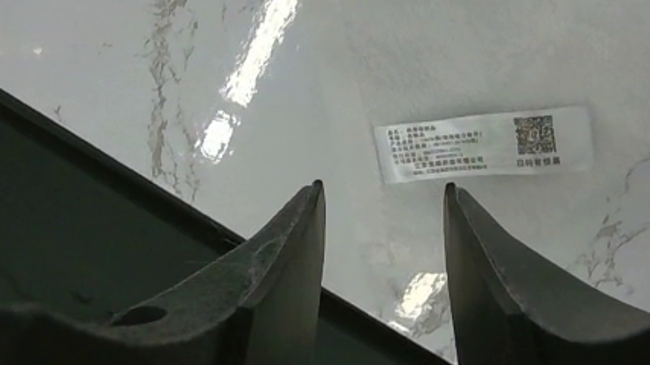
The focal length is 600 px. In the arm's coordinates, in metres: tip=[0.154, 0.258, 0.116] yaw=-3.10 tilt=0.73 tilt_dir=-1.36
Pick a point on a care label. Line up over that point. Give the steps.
Care label: at (542, 140)
Where the gripper would land: (421, 130)
Offset right in the image ~ 0.050 m
Offset up in the image ~ -0.004 m
Image right, in the arm's axes = (cos(yaw), sin(yaw)) = (cos(-3.10), sin(-3.10)) = (-0.999, -0.042)
Image up, in the arm's axes = (-sin(yaw), cos(yaw)) = (0.042, -0.999)
Move = offset right * image right + offset up * image up = 0.050 * (-0.999, -0.042) + (-0.004) * (0.042, -0.999) = (-0.050, 0.002) m
Goal = tip + move = (0.154, 0.258) + (-0.050, 0.002) = (0.104, 0.260) m
Length of the move = sqrt((-0.050)**2 + 0.002**2) = 0.050 m
Already lined up (within 0.02 m)? 0.050 >= 0.02, so no
